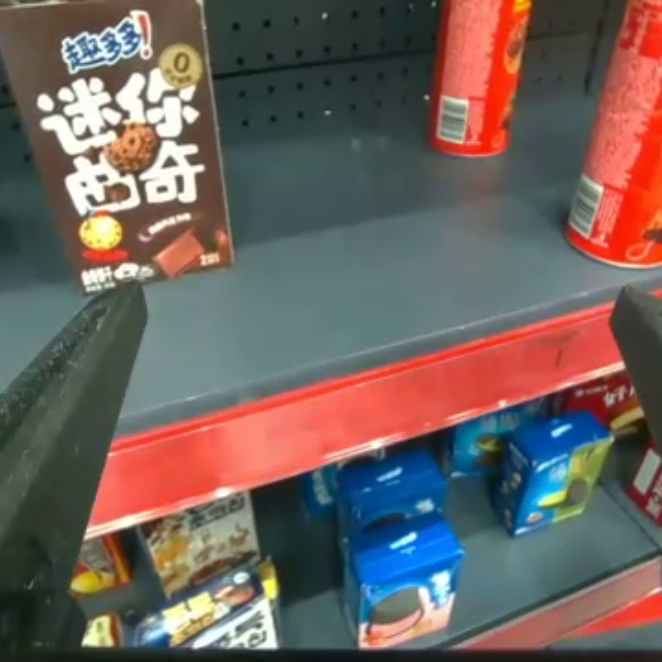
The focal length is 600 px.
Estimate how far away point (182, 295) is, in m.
0.34
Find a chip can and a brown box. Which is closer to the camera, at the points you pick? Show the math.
Chip can: at (480, 85), depth ~ 47.4 cm
Brown box: at (103, 56), depth ~ 28.5 cm
Depths: 28.5 < 47.4
Closer: brown box
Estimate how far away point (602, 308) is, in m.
0.36
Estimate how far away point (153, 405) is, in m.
0.28
